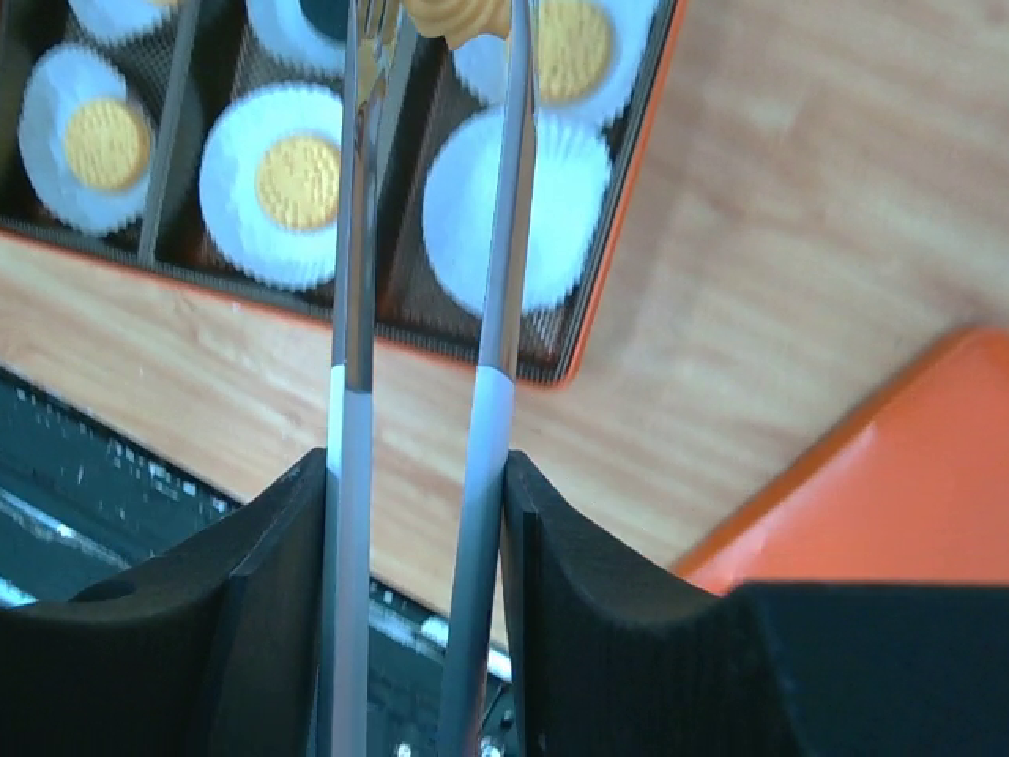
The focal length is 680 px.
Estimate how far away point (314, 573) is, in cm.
11.1
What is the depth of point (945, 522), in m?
0.311
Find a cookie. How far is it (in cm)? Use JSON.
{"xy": [297, 182], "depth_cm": 33.5}
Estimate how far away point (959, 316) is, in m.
0.300
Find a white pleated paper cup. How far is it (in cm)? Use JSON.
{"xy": [571, 185], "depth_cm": 31.1}
